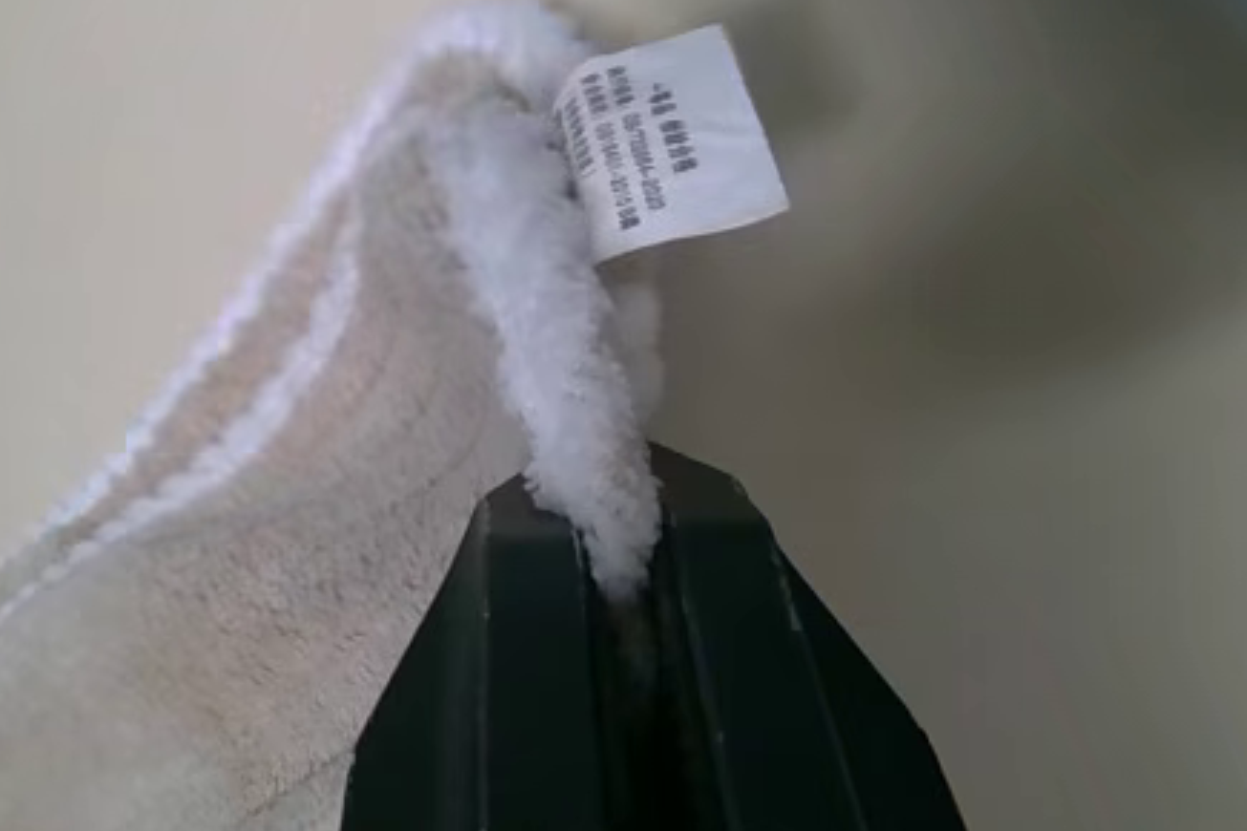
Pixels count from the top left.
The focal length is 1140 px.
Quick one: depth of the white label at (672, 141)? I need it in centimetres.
9.2 centimetres
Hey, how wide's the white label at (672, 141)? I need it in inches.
0.6 inches
